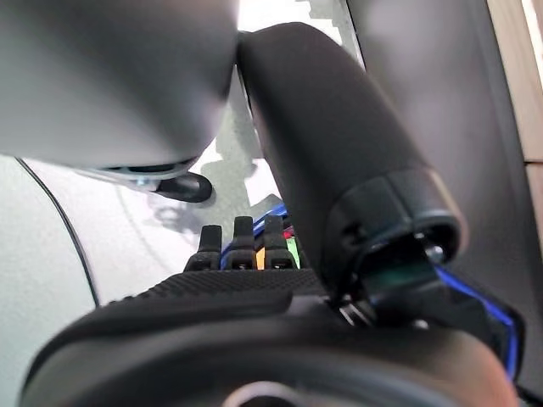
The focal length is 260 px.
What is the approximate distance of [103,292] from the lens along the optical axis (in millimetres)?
523

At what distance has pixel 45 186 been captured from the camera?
0.49 m

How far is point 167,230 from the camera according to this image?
0.53 meters

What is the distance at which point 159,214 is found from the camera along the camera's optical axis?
20.84 inches

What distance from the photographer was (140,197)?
1.718ft

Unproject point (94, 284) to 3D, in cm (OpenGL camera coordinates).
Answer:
(-34.6, -16.8, -51.9)

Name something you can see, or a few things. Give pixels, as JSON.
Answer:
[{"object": "basket", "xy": [279, 209]}]

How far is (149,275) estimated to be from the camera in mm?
534

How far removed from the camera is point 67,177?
0.50m

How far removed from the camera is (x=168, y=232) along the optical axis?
0.53 meters
